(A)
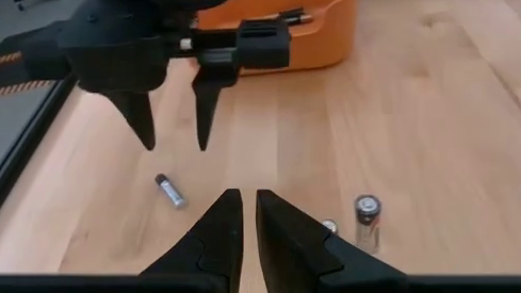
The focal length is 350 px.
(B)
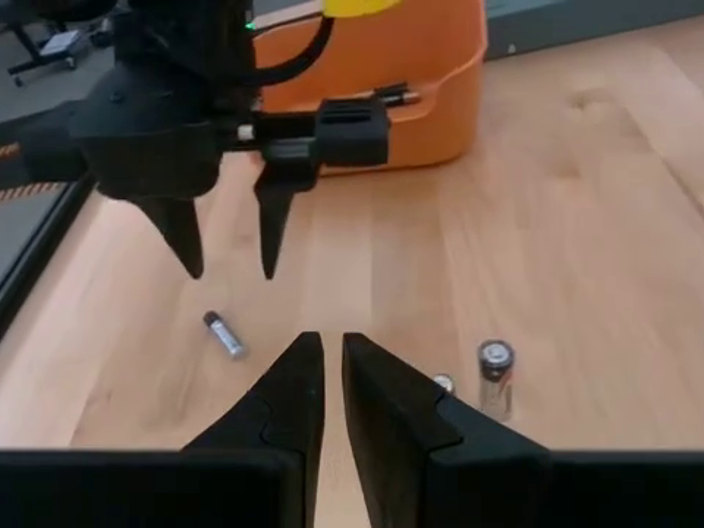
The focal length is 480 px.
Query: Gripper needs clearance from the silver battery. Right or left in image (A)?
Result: right
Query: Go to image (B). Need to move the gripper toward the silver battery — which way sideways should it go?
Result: left
